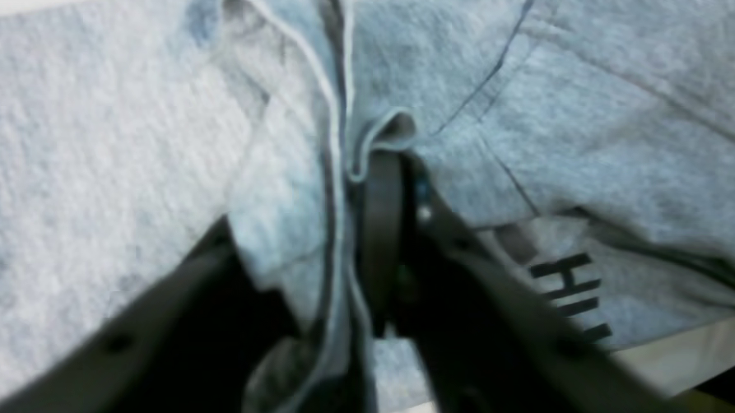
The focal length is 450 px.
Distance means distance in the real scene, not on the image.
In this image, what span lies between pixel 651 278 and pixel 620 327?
2.8 centimetres

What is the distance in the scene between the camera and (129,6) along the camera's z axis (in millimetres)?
172

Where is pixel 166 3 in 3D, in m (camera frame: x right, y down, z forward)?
(-0.080, -0.081, 0.175)

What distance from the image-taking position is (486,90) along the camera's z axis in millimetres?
190

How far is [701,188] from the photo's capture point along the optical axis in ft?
0.704

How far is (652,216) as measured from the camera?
202mm

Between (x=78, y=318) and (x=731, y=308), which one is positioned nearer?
(x=78, y=318)

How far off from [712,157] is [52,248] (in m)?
0.296

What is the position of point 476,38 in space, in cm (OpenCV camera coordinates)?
(4.7, -7.3, 19.2)

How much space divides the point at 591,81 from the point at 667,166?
0.182 feet

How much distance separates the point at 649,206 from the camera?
202 millimetres

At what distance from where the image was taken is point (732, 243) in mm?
216

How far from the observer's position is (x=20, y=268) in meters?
0.166

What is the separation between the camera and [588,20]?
20.5 cm

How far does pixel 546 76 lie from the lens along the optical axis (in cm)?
19.5

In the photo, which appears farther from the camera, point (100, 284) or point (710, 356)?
point (710, 356)

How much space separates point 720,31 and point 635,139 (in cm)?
7.6

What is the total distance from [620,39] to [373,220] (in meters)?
0.178

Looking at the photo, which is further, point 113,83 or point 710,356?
point 710,356

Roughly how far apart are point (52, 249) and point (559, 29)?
0.231 m

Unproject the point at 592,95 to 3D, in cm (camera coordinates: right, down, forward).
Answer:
(9.9, -4.9, 19.8)
